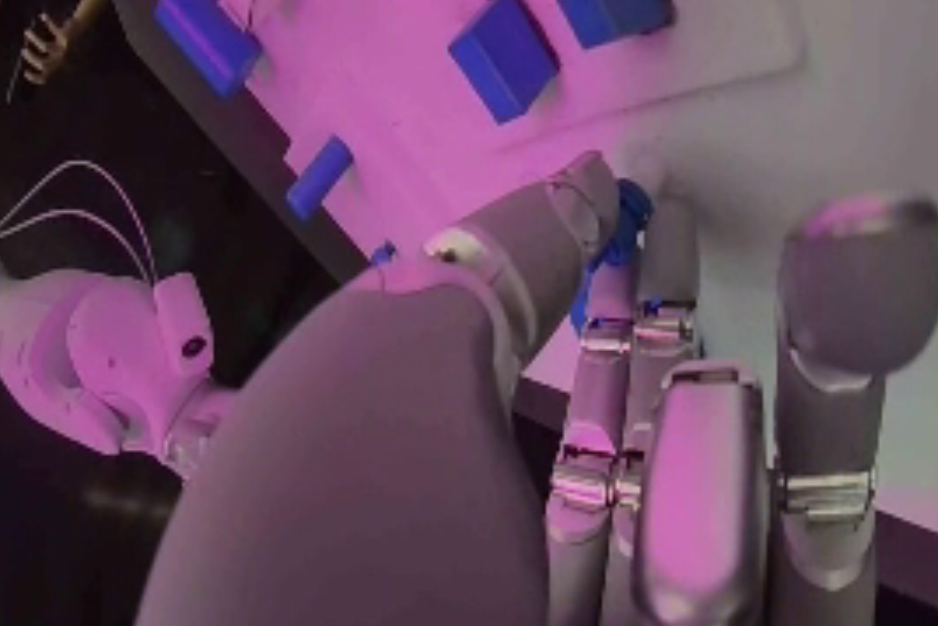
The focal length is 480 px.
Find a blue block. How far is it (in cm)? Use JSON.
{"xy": [502, 50], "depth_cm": 10.3}
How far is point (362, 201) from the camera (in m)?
0.273
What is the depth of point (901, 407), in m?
0.124
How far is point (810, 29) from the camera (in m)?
0.071
